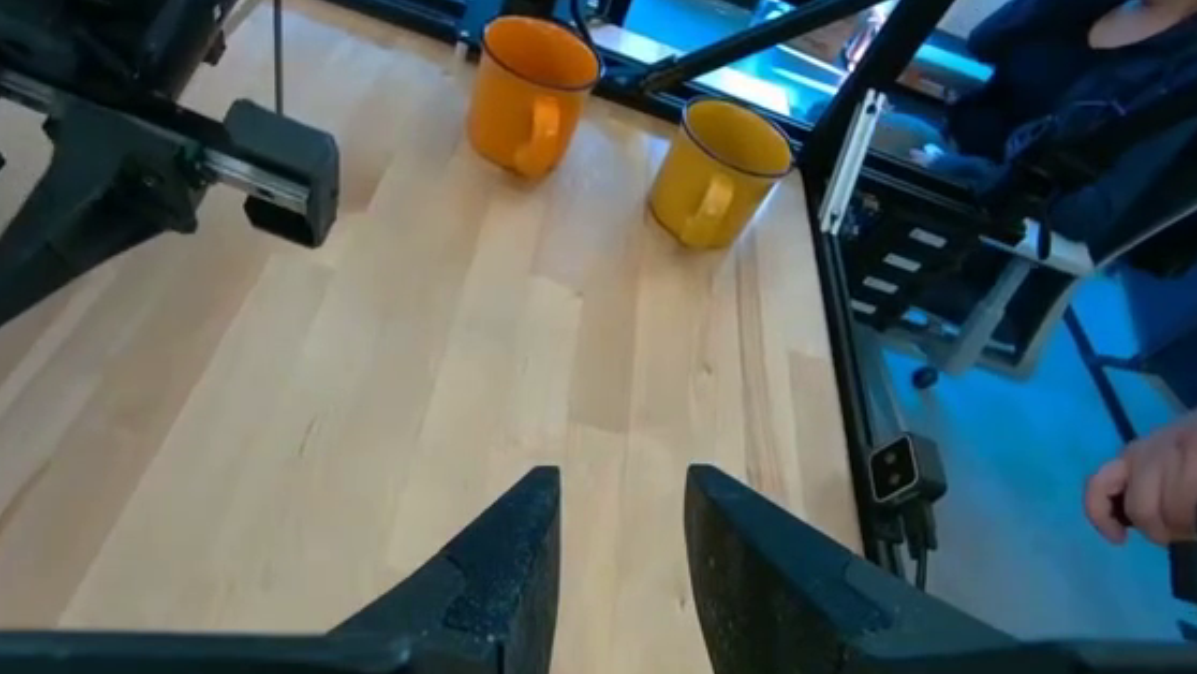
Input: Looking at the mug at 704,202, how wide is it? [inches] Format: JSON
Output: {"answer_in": 3.7}
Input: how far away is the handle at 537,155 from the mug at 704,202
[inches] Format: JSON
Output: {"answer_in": 6.0}
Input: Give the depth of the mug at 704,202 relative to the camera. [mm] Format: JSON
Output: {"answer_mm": 604}
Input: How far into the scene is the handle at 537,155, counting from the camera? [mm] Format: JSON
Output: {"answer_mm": 615}
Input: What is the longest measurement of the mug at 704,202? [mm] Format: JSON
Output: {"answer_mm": 137}
